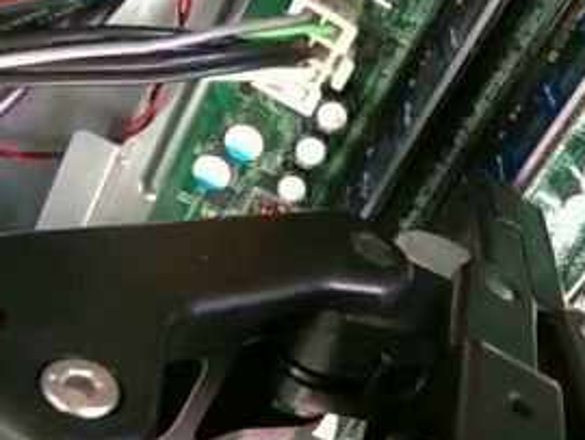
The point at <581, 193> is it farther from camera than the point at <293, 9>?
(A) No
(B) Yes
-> B
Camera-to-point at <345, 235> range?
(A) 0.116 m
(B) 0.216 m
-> A
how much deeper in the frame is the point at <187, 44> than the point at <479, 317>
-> 0.022 m
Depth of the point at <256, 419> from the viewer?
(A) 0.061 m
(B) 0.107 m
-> B
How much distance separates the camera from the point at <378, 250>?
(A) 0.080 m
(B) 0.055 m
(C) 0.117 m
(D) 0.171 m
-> C
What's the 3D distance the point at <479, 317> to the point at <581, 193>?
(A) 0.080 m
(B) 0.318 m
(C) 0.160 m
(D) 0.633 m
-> A
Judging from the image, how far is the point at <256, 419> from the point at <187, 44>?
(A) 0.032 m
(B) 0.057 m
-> B
